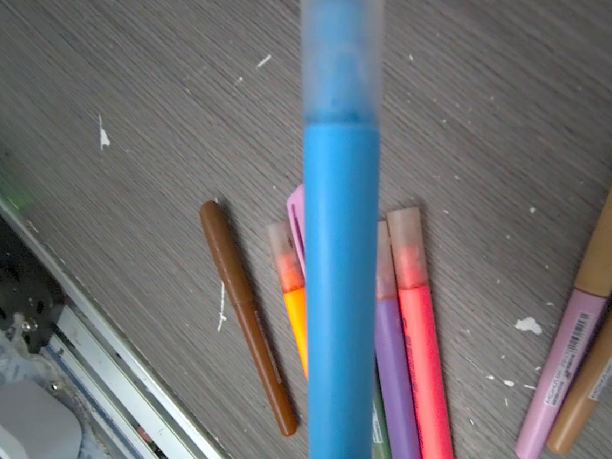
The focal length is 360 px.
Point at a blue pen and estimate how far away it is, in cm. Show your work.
Location: (341, 291)
Edge pixels: (306, 263), (376, 263)
Span in pixels = 376 − 306 = 70 px
True span ≈ 1.4 cm
Depth = focal length × true span ÷ span in pixels = 360 × 1.4 ÷ 70 = 7.2 cm
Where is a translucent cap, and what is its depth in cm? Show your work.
Location: (341, 39)
Edge pixels: (301, 39), (382, 39)
Span in pixels = 382 − 301 = 81 px
True span ≈ 1.4 cm
Depth = focal length × true span ÷ span in pixels = 360 × 1.4 ÷ 81 = 6.2 cm
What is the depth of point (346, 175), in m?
0.07
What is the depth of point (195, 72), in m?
0.21
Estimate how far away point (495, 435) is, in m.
0.18
